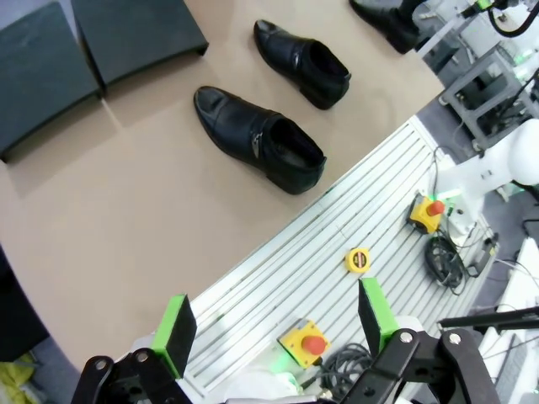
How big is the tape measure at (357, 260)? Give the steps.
Physical size ≈ 5.6 cm
Endpoints: (357, 248), (357, 272)
Size in the image = 272 − 248 = 24 px
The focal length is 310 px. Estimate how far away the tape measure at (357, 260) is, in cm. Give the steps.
Distance from the camera = focal length × physical size ÷ size in the image = 310 × 5.6 ÷ 24 = 72.3 cm
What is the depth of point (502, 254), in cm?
206.9
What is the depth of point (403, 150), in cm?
87.8
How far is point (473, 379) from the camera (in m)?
0.069
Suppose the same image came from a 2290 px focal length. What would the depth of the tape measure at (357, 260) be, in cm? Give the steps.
Distance from the camera = focal length × physical size ÷ size in the image = 2290 × 5.6 ÷ 24 = 534.3 cm
